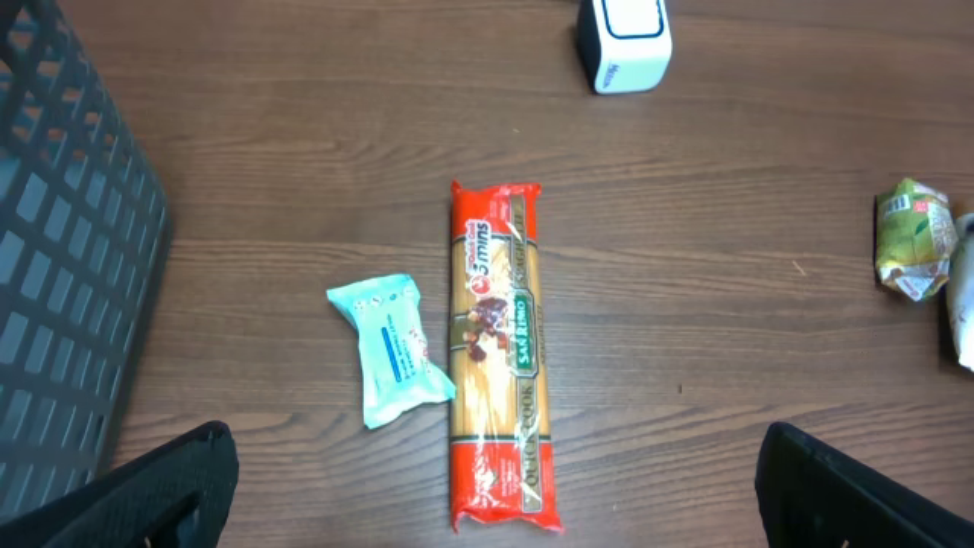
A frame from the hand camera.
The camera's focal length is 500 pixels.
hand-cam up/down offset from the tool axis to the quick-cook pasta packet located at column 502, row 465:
Down 231 mm
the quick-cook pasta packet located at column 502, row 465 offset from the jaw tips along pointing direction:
211 mm
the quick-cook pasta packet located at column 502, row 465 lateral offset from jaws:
Right 12 mm
